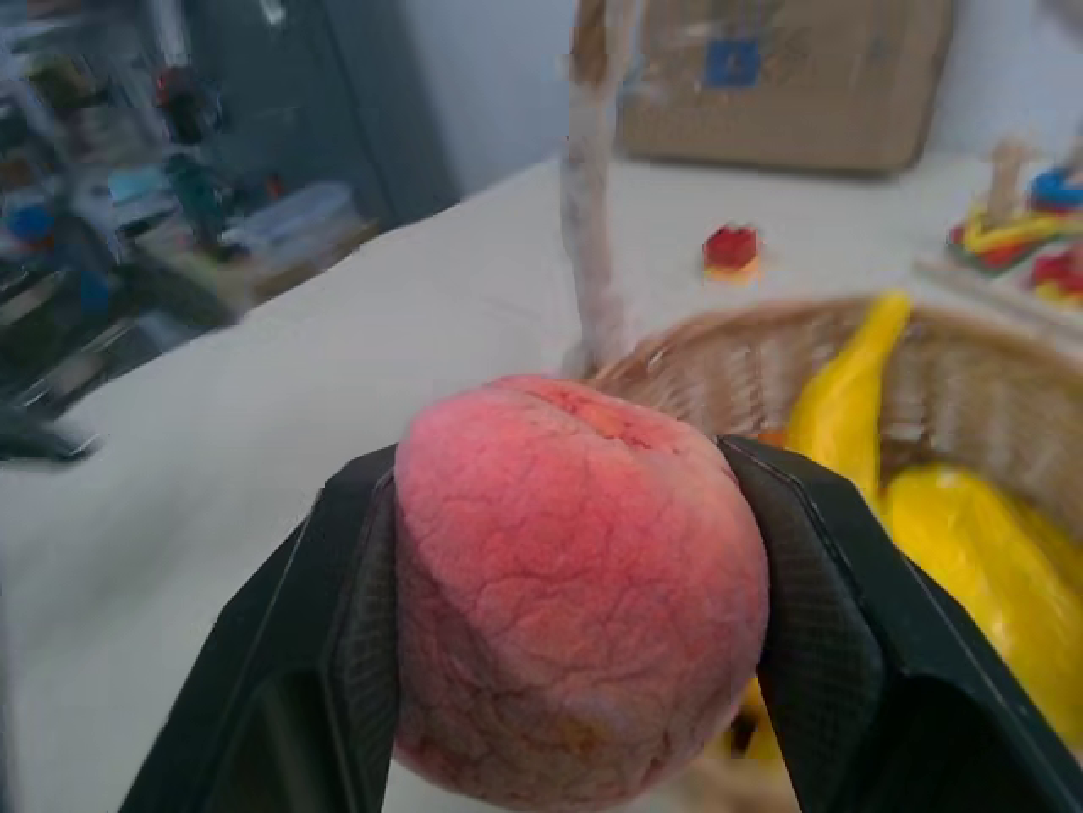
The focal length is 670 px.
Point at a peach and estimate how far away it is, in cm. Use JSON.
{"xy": [581, 551], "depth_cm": 7.0}
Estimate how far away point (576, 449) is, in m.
0.076
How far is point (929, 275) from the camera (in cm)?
45.4
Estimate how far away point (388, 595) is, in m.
0.073
